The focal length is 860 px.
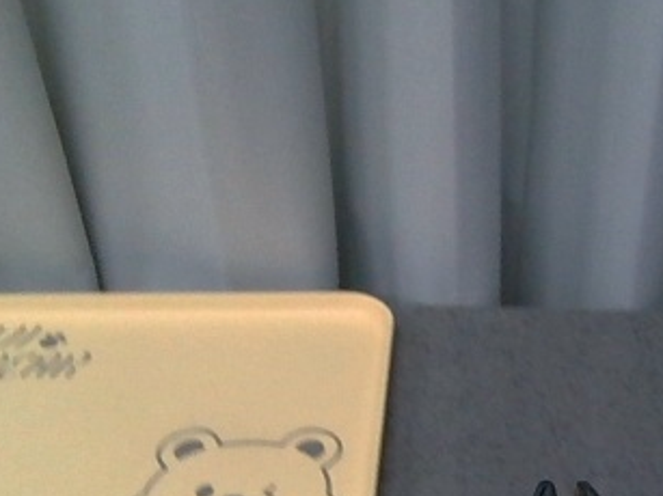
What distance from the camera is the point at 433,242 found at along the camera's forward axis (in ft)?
1.868

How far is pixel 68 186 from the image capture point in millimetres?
583

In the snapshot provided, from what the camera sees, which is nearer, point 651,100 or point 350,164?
point 651,100

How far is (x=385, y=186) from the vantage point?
568mm

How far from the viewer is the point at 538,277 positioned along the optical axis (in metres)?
0.599

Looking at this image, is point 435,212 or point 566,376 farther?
point 435,212

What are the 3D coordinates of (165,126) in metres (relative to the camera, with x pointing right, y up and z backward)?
(-0.097, 0.072, -0.541)

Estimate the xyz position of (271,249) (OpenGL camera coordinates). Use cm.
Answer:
(-3.8, -0.1, -57.9)

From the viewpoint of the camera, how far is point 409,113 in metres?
0.529

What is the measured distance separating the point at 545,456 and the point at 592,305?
0.172 m

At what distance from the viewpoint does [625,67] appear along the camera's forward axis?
1.629ft

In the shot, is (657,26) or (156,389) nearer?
(657,26)

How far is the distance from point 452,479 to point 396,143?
0.217 metres

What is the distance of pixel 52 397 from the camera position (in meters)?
0.523

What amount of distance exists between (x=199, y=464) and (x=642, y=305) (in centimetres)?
31.0

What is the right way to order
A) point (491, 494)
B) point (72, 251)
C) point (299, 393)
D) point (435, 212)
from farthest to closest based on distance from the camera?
point (72, 251) → point (435, 212) → point (299, 393) → point (491, 494)

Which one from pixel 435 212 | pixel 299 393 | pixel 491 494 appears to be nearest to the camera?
pixel 491 494

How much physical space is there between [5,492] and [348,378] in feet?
0.616

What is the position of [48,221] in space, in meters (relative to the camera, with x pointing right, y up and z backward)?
(-0.177, 0.016, -0.585)

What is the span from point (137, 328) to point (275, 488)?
0.194 meters

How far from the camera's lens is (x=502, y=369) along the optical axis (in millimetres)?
519

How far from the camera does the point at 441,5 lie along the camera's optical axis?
48.6cm

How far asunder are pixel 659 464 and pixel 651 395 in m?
0.063
